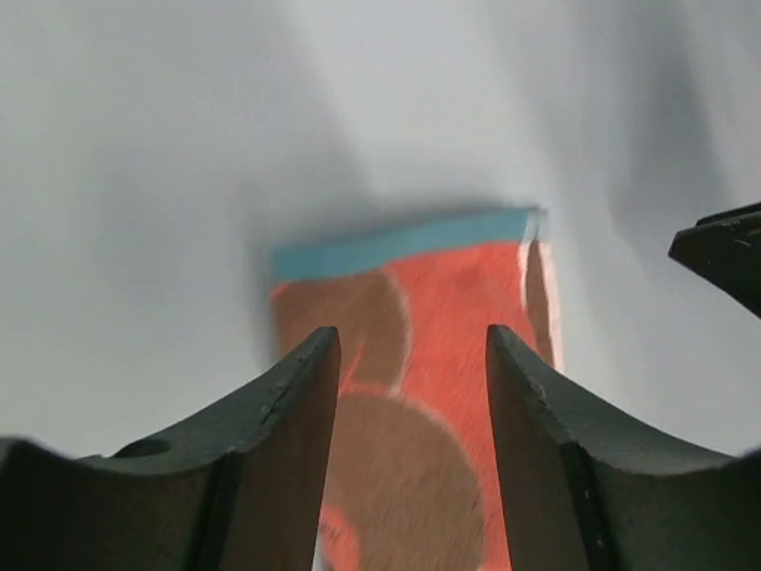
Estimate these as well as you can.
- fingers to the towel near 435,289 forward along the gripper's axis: 7 centimetres
